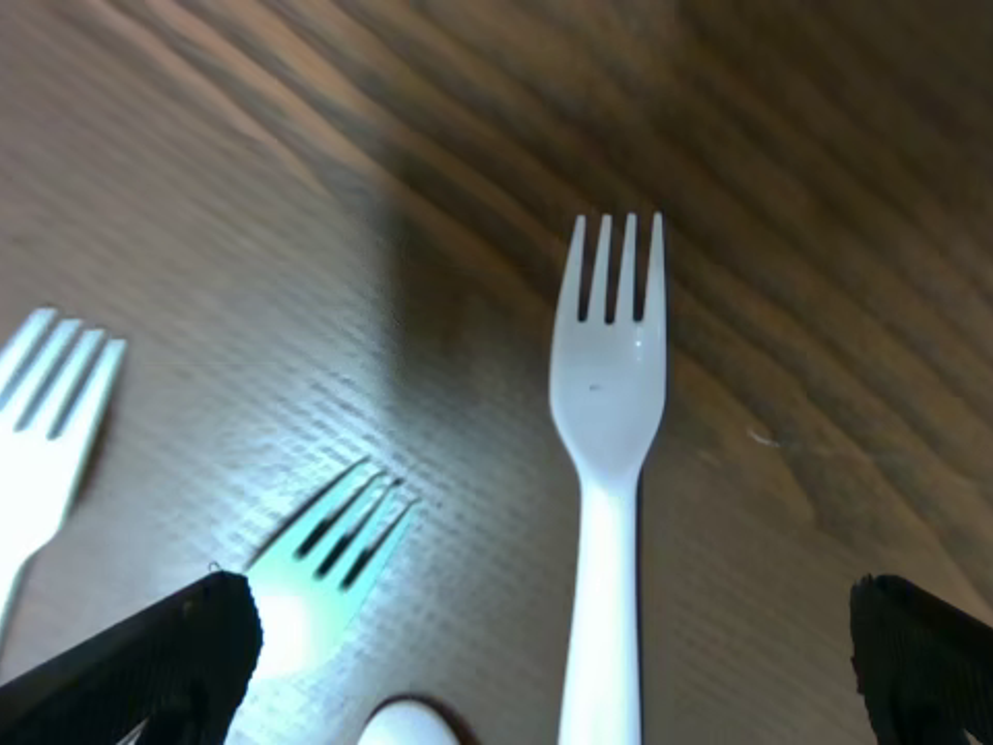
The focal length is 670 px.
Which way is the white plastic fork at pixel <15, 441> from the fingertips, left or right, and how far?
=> Left: 117 mm.
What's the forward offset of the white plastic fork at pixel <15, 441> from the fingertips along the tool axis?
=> 54 mm.
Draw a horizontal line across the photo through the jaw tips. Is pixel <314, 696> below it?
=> Yes.
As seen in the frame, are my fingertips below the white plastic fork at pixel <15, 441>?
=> Yes.
